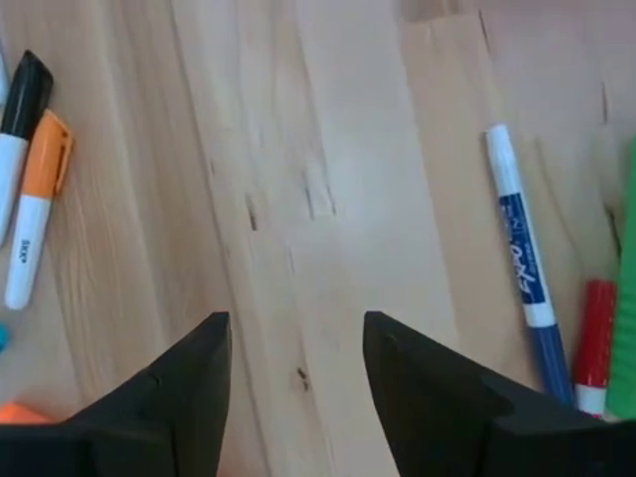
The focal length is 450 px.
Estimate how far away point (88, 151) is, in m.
0.202
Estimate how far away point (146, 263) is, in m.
0.202
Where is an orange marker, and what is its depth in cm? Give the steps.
Pixel: (52, 138)
Edge pixels: (8, 307), (58, 119)
Apparent span = √((58 − 8)² + (307 − 119)²) = 195 px
Real span ≈ 8.5 cm
Distance from the camera = focal length × real span ÷ apparent span = 450 × 8.5 ÷ 195 = 19.6 cm
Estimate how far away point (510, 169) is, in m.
0.194
